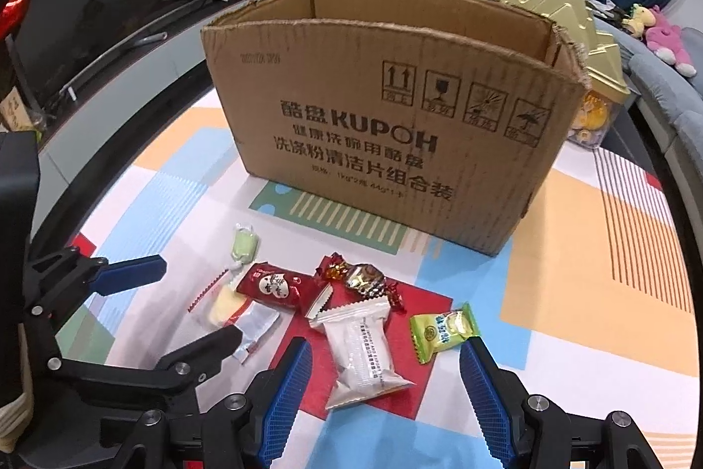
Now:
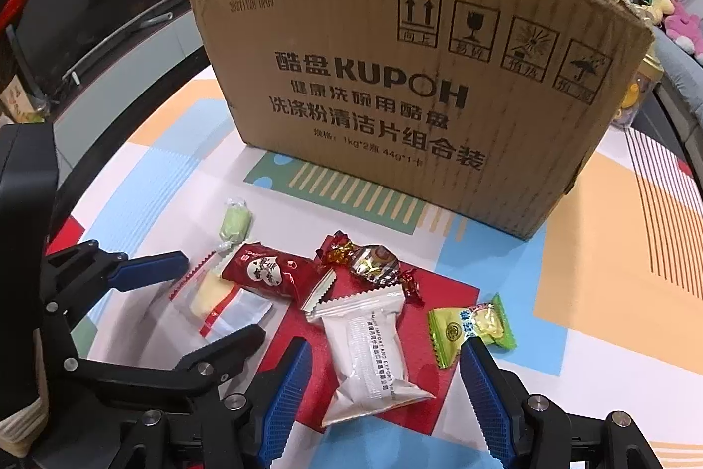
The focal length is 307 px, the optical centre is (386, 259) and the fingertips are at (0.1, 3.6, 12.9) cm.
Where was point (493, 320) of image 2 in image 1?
[463, 323]
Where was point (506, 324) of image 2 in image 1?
[474, 326]
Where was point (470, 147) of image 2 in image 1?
[441, 183]
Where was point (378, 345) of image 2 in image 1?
[369, 343]
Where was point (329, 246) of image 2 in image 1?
[327, 265]
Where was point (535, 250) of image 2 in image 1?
[502, 265]
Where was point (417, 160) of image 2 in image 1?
[399, 193]
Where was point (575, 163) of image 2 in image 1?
[527, 194]
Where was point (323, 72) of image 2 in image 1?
[321, 120]
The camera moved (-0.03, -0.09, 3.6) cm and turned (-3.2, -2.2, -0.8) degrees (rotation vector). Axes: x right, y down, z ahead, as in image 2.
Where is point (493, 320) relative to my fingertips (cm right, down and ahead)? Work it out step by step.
In image 1: (463, 323)
Lens distortion: too large to triangulate
Estimated depth ≈ 14.7 cm
Right of the camera ≈ 5.4 cm
Down from the camera ≈ 3.1 cm
Offset = (right, down, depth) − fingertips = (5.4, 3.1, 14.7) − (0.1, 3.6, 12.9) = (5.3, -0.5, 1.8) cm
Would the fingertips close on that exact spot? no
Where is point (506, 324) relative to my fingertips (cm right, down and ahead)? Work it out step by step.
In image 1: (474, 326)
Lens distortion: too large to triangulate
Estimated depth ≈ 15.1 cm
Right of the camera ≈ 6.3 cm
Down from the camera ≈ 3.4 cm
Offset = (right, down, depth) − fingertips = (6.3, 3.4, 15.1) − (0.1, 3.6, 12.9) = (6.2, -0.2, 2.2) cm
Would the fingertips close on that exact spot? no
